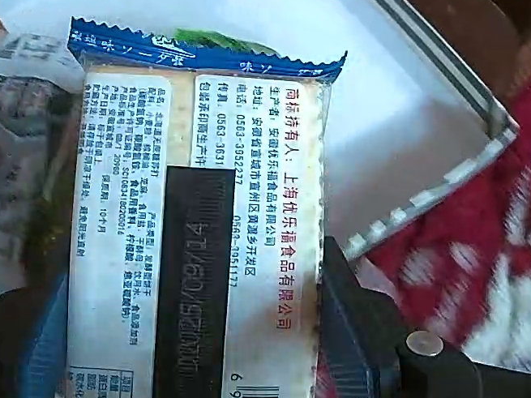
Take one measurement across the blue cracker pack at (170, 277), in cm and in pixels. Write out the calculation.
Actual span ≈ 5.2 cm
Endpoints: (69, 271), (316, 286)
Span in the image = √((316 − 69)² + (286 − 271)²) = 247 px
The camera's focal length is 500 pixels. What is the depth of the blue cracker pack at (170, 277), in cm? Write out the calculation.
Depth = focal length × actual span ÷ span in the image = 500 × 5.2 ÷ 247 = 10.5 cm
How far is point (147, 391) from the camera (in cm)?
9.3
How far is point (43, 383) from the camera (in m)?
0.080
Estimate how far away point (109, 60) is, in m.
0.113
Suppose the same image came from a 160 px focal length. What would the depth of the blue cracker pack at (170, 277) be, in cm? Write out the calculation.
Depth = focal length × actual span ÷ span in the image = 160 × 5.2 ÷ 247 = 3.4 cm
